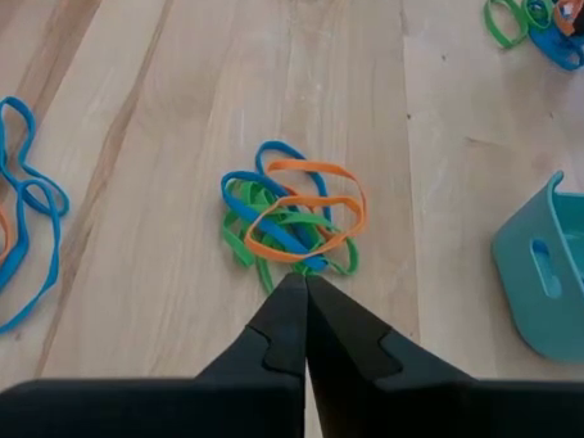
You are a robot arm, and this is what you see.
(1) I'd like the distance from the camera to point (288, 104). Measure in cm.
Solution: ~28.9 cm
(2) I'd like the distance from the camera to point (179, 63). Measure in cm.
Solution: ~28.0 cm
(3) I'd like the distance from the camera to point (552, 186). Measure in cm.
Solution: ~23.3 cm
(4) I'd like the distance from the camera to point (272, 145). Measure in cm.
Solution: ~26.6 cm
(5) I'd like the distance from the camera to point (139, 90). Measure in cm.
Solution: ~26.2 cm
